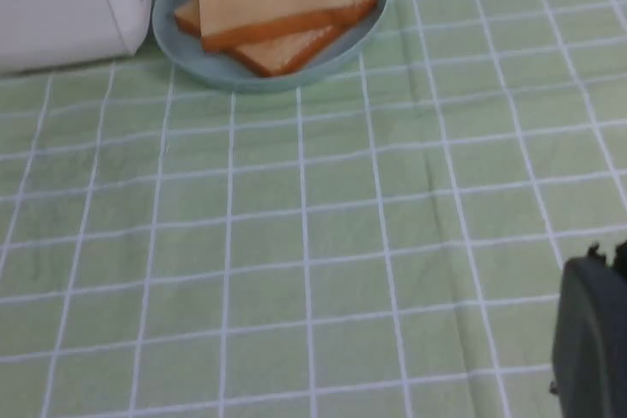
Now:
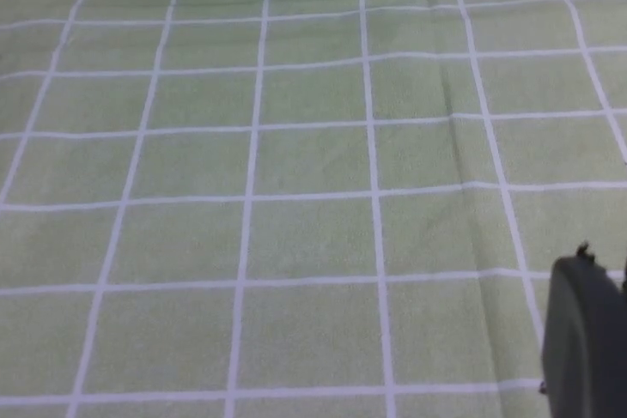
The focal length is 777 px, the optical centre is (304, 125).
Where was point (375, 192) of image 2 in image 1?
[387, 252]
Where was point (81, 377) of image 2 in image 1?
[222, 389]
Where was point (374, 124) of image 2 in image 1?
[382, 201]
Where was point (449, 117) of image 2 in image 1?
[431, 193]
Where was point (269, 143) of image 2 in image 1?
[314, 221]
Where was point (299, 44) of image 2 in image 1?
[325, 140]
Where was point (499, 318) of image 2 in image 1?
[467, 333]
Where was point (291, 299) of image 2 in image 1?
[341, 330]
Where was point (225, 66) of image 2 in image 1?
[276, 162]
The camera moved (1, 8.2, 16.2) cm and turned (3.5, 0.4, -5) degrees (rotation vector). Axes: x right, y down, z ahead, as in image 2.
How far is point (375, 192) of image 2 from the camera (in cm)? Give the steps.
In image 1: (387, 252)
Lens distortion: small
With the camera's turn undone = (387, 252) rotated by (-3.5, -0.4, 5) degrees = (369, 308)
Disparity in y = 308 - 192 = 116 px
Pixels from centre = 308 - 125 = 183 px
Depth = (focal length · move down - pixels from centre · move ahead) / disparity = (777 · 8.2 - 183 · 16.2) / 116 = (6371.4 - 2964.6) / 116 = 3406.8 / 116 = 29.4 cm
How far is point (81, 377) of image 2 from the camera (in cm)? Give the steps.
In image 1: (222, 389)
Lens distortion: small
With the camera's turn undone = (222, 389) rotated by (-3.5, -0.4, 5) degrees = (189, 435)
Disparity in x = 189 - 81 = 108 px
Pixels from centre = 189 - 304 = -115 px
Depth = (focal length · move right - pixels from centre · move ahead) / disparity = (777 · 1 - (-115) · 16.2) / 108 = (777 - (-1863)) / 108 = 2640 / 108 = 24.4 cm
